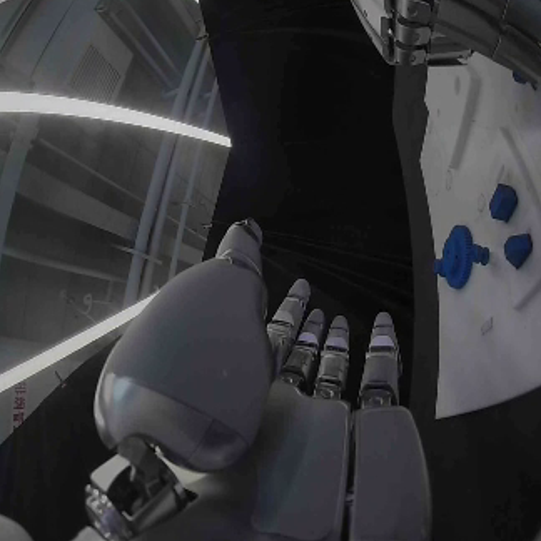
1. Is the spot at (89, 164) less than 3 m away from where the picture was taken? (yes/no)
yes
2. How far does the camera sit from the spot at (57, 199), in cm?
Roughly 158.2 cm.
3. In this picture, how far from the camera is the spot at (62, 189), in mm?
It's roughly 1613 mm from the lens.
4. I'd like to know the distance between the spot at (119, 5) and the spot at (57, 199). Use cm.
Just about 221.2 cm.
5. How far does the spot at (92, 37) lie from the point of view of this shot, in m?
Roughly 1.500 m from the viewpoint.
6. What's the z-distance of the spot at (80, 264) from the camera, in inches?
Depth: 77.0 in.
